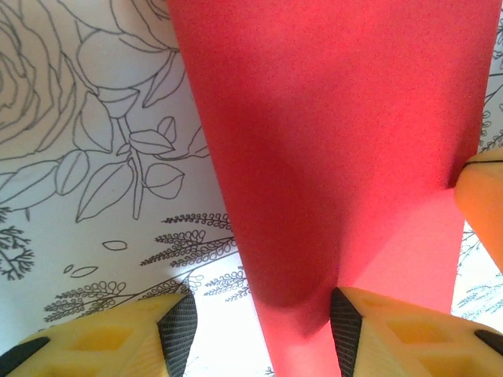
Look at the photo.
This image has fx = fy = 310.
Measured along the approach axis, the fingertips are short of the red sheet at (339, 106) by 10 millimeters.
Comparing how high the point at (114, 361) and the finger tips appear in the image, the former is lower.
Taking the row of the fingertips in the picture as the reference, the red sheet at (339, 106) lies above it.
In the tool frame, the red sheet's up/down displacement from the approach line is 57 millimeters up.
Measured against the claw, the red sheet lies right.
